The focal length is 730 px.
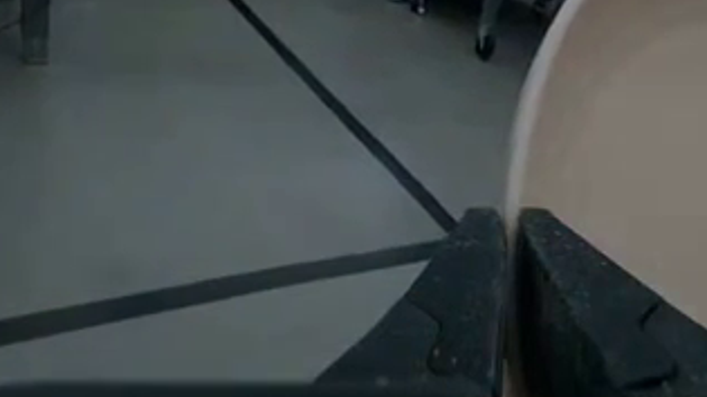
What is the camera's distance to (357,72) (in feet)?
9.91

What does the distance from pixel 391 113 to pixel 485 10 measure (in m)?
1.05

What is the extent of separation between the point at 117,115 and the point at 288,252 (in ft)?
2.59

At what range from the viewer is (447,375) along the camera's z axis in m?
0.06

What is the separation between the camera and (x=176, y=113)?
242.5 cm

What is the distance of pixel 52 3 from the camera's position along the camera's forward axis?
2925 mm

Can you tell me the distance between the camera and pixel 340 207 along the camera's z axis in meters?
2.16

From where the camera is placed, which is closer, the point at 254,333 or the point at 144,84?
the point at 254,333

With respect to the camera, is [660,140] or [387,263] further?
[387,263]

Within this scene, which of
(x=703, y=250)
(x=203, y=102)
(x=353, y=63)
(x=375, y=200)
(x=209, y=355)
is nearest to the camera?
(x=703, y=250)

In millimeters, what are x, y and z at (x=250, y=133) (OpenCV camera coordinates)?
(-327, -215, 2413)

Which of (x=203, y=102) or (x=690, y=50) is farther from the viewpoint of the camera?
(x=203, y=102)

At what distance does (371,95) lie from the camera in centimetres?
287.6

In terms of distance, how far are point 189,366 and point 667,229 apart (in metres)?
1.50

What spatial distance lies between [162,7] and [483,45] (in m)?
1.50

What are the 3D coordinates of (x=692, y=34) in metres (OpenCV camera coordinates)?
(0.074, -0.036, 0.148)

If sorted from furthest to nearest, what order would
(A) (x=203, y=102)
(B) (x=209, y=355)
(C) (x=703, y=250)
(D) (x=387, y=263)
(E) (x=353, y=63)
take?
(E) (x=353, y=63), (A) (x=203, y=102), (D) (x=387, y=263), (B) (x=209, y=355), (C) (x=703, y=250)

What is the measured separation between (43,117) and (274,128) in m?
0.68

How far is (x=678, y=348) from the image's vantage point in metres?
0.06

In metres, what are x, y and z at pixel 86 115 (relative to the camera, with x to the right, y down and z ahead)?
(-0.793, -0.256, 2.288)

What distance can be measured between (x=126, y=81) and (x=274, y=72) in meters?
0.56

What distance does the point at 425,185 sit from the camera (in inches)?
93.33

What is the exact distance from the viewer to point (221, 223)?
197.0cm
